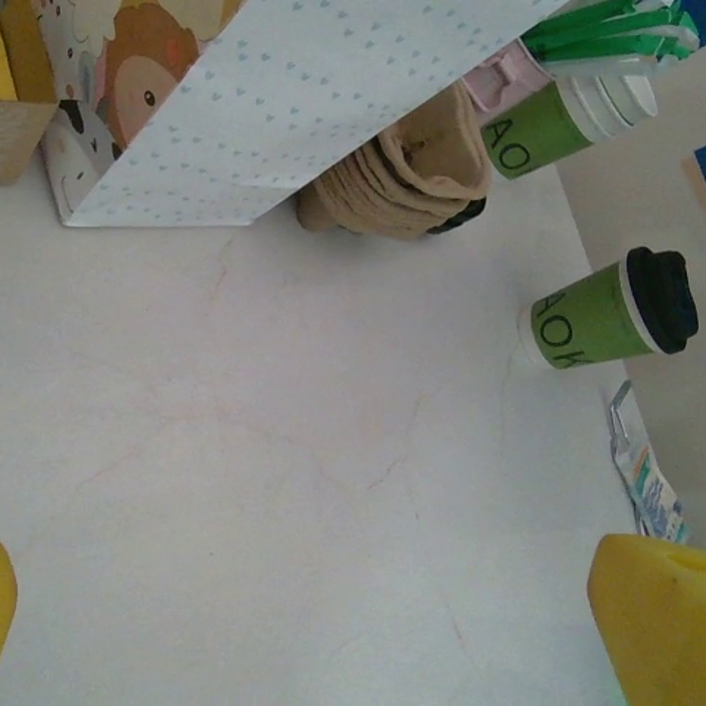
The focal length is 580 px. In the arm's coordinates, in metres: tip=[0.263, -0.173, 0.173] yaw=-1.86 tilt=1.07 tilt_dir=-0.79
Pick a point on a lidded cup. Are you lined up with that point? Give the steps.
Lidded cup: at (606, 309)
Spot straight below the gripper: (7, 596)
Offset right in the image ≈ 0.385 m
Offset up in the image ≈ 0.211 m
Image right, in the arm's axes = (cos(yaw), sin(yaw)) = (cos(-1.86), sin(-1.86)) = (-0.285, -0.958)
Image up, in the arm's axes = (-sin(yaw), cos(yaw)) = (0.958, -0.285)
Move = offset right * image right + offset up * image up = 0.385 * (-0.285, -0.958) + 0.211 * (0.958, -0.285) = (0.092, -0.429) m
Target = tip + move = (0.263, -0.173) + (0.092, -0.429) = (0.355, -0.602) m
Distance to move = sqrt(0.092^2 + (-0.429)^2) = 0.439 m
Lined up (within 0.02 m)? 0.439 >= 0.02, so no
